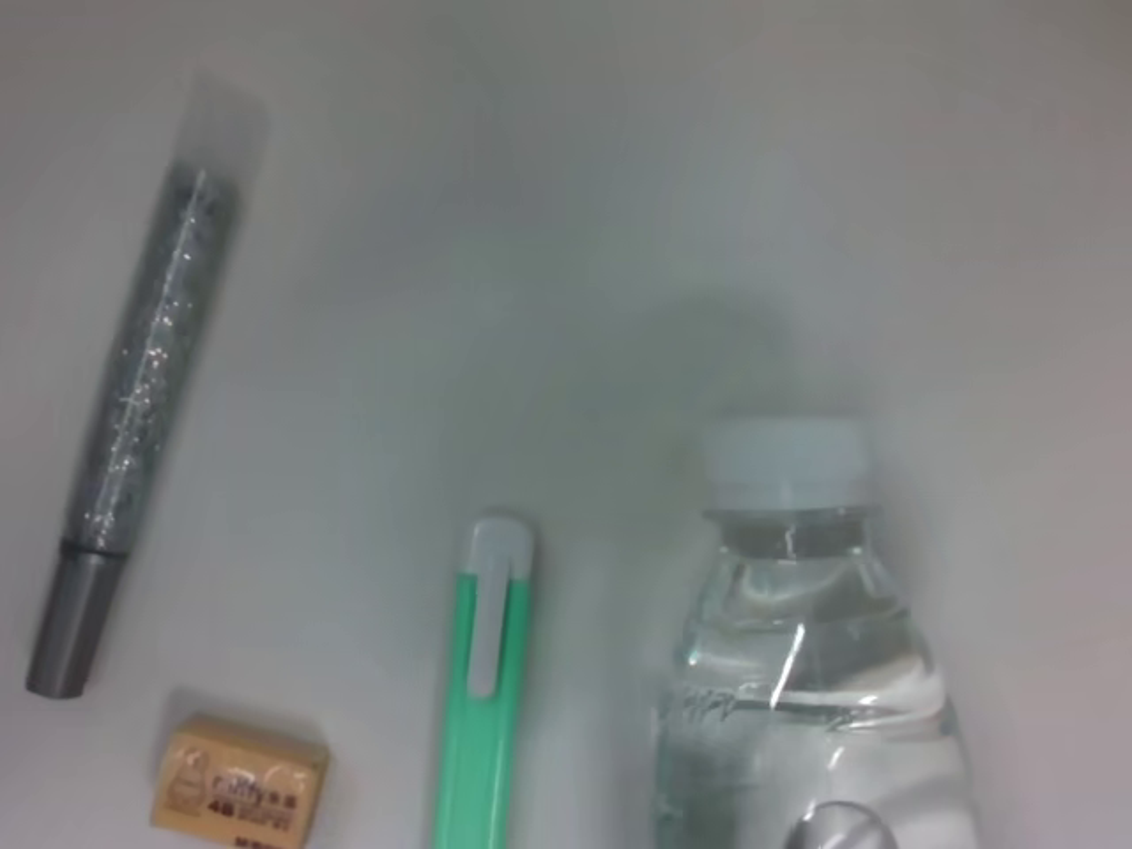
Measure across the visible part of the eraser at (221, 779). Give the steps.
Actual size: about 3.4 cm
Opposite edges: (159, 763), (315, 804)
Apparent size = sqrt((315 - 159)^2 + (804 - 763)^2) = 161 px
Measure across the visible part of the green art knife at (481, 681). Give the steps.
Actual size: about 1.6 cm
Opposite edges: (448, 678), (521, 685)
Apparent size = sqrt((521 - 448)^2 + (685 - 678)^2) = 73 px
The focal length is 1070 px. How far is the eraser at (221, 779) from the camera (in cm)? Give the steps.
Depth = focal length * actual size / apparent size = 1070 * 3.4 / 161 = 22.6 cm
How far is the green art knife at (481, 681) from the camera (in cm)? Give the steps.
Depth = focal length * actual size / apparent size = 1070 * 1.6 / 73 = 23.5 cm
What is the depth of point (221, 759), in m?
0.23
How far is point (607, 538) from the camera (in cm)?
23.3
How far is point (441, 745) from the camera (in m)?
0.23
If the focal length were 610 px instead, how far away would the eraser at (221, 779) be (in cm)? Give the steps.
Depth = focal length * actual size / apparent size = 610 * 3.4 / 161 = 12.9 cm
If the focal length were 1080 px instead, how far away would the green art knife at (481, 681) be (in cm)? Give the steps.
Depth = focal length * actual size / apparent size = 1080 * 1.6 / 73 = 23.7 cm
